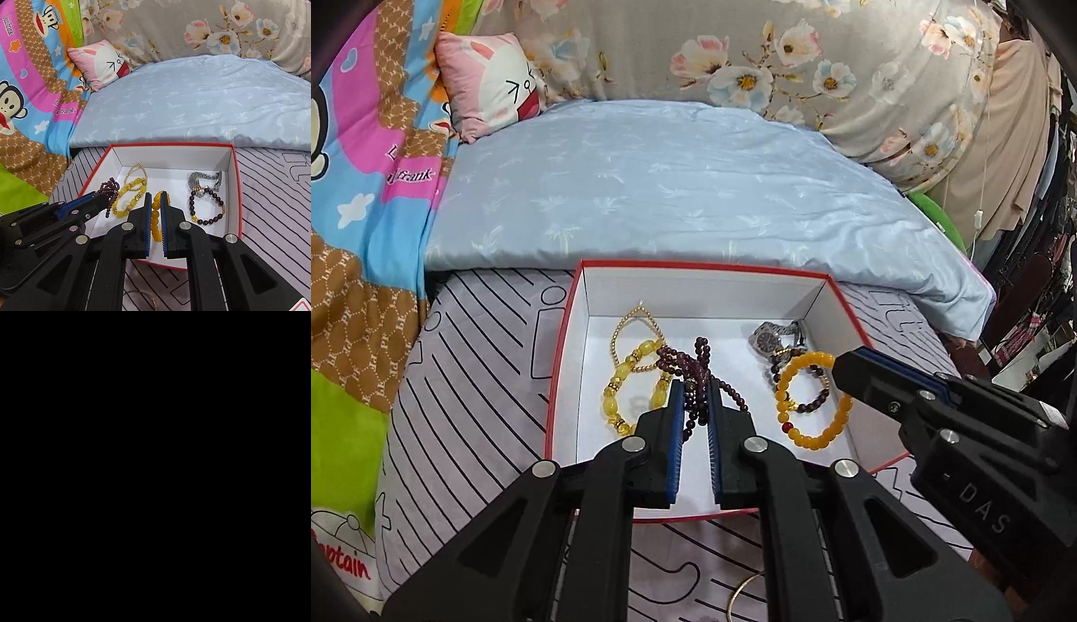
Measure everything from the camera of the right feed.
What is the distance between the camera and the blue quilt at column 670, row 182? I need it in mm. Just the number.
408
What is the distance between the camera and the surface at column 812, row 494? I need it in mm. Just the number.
63
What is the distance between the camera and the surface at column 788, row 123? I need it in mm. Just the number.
903
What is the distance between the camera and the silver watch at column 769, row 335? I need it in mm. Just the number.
256
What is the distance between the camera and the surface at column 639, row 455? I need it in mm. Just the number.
74
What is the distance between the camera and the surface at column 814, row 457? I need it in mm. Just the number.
201
